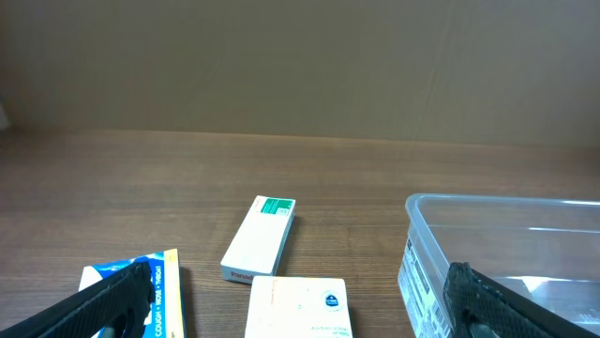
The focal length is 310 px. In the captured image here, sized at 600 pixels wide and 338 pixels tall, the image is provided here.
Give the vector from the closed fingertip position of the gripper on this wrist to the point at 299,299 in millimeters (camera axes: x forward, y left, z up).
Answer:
(150, 0, -70)

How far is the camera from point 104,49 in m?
0.53

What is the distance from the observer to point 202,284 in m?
0.29

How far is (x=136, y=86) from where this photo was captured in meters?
0.57

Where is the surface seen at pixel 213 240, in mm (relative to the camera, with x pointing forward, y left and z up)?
(349, 100, -81)

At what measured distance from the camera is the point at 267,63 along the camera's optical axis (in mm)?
550

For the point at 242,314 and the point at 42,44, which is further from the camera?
the point at 42,44

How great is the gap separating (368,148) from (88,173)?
1.566ft

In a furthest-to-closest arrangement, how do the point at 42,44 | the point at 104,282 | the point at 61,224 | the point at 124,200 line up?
the point at 42,44 → the point at 124,200 → the point at 61,224 → the point at 104,282

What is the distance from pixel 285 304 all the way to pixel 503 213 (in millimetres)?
214

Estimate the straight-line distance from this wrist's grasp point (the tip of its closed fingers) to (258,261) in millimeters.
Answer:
209

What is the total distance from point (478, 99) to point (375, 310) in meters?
0.50

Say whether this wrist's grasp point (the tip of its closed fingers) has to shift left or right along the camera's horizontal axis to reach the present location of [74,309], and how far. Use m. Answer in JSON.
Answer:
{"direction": "left", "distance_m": 0.048}

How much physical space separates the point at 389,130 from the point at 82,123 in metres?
0.62

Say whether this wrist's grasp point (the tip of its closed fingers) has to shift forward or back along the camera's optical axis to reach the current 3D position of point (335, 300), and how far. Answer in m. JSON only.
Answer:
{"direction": "forward", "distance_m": 0.150}

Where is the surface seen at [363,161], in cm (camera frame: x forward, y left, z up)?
(54.2, -11.1, 1.4)

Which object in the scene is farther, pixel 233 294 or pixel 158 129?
pixel 158 129

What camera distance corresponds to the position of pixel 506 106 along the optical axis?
1.973 feet

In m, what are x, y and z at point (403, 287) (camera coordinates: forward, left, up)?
(0.290, -0.099, -0.113)

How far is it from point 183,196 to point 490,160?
0.56 metres

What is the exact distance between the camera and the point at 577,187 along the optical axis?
50.9 centimetres

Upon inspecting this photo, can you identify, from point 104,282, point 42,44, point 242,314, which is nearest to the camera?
point 104,282

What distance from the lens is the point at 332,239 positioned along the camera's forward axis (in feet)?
1.19

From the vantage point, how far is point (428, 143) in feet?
2.07

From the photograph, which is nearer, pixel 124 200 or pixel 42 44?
pixel 124 200

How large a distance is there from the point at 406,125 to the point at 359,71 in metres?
0.15

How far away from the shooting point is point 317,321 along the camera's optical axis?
0.751 ft
